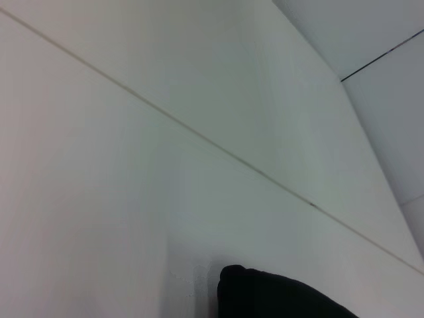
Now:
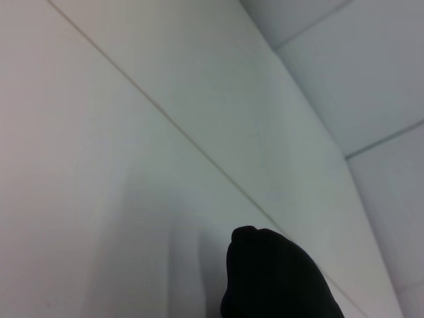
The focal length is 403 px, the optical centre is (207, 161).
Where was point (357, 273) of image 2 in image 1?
[357, 201]
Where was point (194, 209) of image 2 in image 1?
[177, 191]
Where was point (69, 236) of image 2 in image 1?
[49, 263]
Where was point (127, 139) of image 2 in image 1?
[96, 140]
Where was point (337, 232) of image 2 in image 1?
[334, 164]
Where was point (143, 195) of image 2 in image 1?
[121, 194]
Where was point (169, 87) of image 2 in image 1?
[136, 64]
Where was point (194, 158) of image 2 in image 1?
[172, 136]
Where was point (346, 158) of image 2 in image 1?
[342, 80]
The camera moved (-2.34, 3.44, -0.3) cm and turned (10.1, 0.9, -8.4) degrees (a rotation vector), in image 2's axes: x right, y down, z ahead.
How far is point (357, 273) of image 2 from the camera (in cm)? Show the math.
Same point in image 1: (357, 201)
Lens distortion: small
Corrected for the turn = (357, 201) rotated by (-10.1, -0.9, 8.4) degrees = (343, 296)
Disparity in y = 296 - 273 = 23 px
Pixels from centre = 296 - 161 = 135 px
Depth = (focal length * move down - pixels from centre * move ahead) / disparity = (403 * 3.44 - 135 * (-0.3)) / 23 = (1386.32 - (-40.5)) / 23 = 1426.82 / 23 = 62.0 cm
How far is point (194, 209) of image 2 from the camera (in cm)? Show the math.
Same point in image 1: (177, 191)
Lens distortion: small
Corrected for the turn = (177, 191) rotated by (-10.1, -0.9, 8.4) degrees = (160, 259)
Disparity in y = 259 - 209 = 50 px
Pixels from centre = 259 - 161 = 98 px
Depth = (focal length * move down - pixels from centre * move ahead) / disparity = (403 * 3.44 - 98 * (-0.3)) / 50 = (1386.32 - (-29.4)) / 50 = 1415.72 / 50 = 28.3 cm
